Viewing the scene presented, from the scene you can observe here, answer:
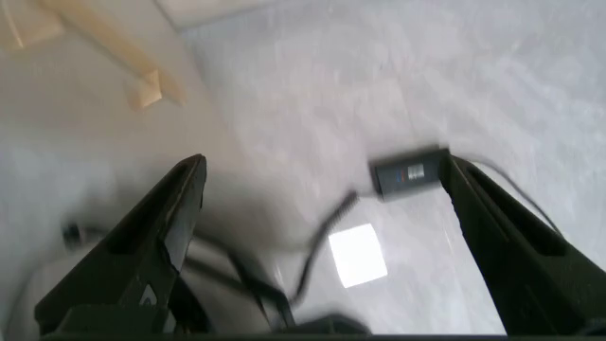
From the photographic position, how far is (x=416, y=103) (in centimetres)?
85.2

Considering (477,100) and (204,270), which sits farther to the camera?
(477,100)

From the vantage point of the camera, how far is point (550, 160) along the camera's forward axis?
32.87 inches

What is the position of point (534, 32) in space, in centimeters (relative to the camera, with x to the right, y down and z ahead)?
(66.9, -39.4, 87.7)

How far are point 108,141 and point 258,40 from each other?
1.624ft

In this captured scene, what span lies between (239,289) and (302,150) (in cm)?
39.4

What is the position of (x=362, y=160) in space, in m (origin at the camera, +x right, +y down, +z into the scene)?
(0.164, -0.025, 0.835)

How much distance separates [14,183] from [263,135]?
26.78 inches

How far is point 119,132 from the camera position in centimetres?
83.8

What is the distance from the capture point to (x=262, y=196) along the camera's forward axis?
0.832m

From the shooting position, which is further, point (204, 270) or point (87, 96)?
point (87, 96)

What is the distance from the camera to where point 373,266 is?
2.628 ft

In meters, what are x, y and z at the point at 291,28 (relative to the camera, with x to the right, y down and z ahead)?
(-0.028, -0.390, 0.852)

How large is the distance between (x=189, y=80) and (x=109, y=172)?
0.333 meters

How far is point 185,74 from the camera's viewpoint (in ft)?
2.769

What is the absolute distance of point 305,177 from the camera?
83.6cm

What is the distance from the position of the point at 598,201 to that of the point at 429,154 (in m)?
0.476

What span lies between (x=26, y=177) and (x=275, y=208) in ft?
2.219

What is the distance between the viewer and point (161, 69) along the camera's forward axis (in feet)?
2.759

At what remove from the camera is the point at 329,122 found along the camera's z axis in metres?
0.847
